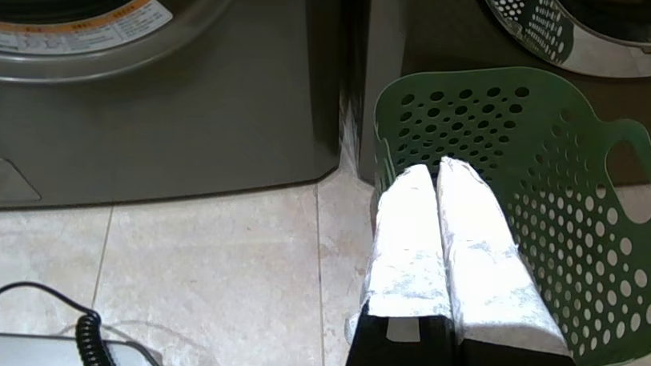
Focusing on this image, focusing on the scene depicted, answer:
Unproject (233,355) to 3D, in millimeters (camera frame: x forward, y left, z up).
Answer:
(781, 135, -256)

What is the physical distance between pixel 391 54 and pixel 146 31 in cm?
29.9

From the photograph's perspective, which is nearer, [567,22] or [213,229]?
[567,22]

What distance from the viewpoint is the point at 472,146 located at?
0.766 metres

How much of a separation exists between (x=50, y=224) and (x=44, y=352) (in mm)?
410

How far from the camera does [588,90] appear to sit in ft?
2.275

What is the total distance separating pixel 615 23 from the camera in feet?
1.995

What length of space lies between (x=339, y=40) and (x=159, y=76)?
23.4 cm

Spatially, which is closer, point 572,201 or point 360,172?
point 572,201

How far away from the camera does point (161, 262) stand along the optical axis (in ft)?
2.858

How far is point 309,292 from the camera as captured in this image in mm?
833

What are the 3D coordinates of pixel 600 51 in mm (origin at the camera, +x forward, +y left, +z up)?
(618, -348, 168)

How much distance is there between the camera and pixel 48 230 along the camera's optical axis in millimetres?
910

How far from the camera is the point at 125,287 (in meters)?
0.848

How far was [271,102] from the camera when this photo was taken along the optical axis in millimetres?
753

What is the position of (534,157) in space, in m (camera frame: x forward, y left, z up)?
(0.743, -0.314, 0.039)

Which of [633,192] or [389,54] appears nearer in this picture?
[389,54]

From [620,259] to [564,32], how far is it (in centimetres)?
28.1

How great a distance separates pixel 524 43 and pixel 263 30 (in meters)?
0.321

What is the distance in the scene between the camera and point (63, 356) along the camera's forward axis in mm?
553

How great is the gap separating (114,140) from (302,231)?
0.318 meters
